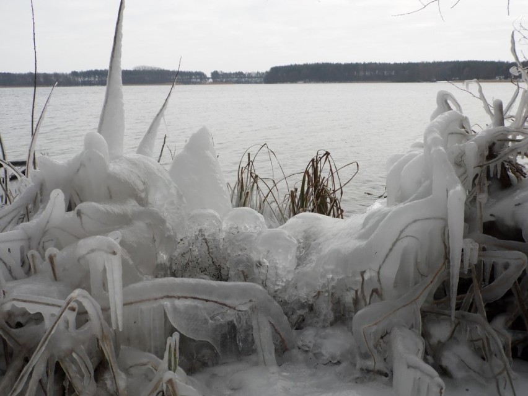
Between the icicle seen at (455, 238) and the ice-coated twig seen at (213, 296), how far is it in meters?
0.74
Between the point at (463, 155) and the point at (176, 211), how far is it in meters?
1.06
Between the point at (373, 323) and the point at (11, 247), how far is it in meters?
1.13
